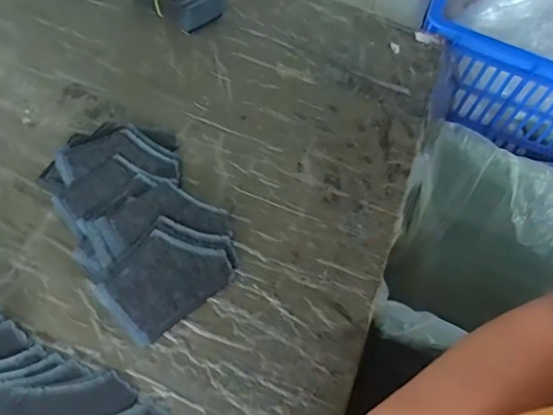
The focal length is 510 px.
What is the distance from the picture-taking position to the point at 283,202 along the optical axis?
0.52 meters

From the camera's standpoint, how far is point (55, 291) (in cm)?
43.3

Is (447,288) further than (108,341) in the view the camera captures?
Yes

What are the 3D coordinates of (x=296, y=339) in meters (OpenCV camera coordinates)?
(0.016, 0.110, 0.439)

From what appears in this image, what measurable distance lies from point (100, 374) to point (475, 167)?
0.60m

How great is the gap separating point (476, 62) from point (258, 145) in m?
0.38

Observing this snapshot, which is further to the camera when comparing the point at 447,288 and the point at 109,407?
the point at 447,288

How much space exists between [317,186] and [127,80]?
0.25 meters

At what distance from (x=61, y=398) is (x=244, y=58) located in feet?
1.40

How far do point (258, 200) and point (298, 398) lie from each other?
18.8 cm

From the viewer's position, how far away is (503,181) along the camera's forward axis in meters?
0.78

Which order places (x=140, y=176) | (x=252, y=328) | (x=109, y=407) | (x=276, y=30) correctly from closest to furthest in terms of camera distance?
(x=109, y=407), (x=252, y=328), (x=140, y=176), (x=276, y=30)

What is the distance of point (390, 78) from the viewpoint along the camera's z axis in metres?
0.65

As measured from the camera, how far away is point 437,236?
2.850ft

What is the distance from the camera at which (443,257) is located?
35.18 inches

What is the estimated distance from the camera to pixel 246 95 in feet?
1.92

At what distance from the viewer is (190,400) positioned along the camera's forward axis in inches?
15.79

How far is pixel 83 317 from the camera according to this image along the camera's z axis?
1.394ft

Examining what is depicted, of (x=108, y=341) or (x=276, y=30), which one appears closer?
(x=108, y=341)

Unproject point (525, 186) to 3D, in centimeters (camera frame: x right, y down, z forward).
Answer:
(35.5, -3.2, 74.9)

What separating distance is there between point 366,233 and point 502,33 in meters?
0.45

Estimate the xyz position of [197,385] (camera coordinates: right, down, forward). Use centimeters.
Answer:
(-6.2, 13.8, 40.8)

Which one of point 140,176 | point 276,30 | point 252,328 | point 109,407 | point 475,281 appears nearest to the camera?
point 109,407
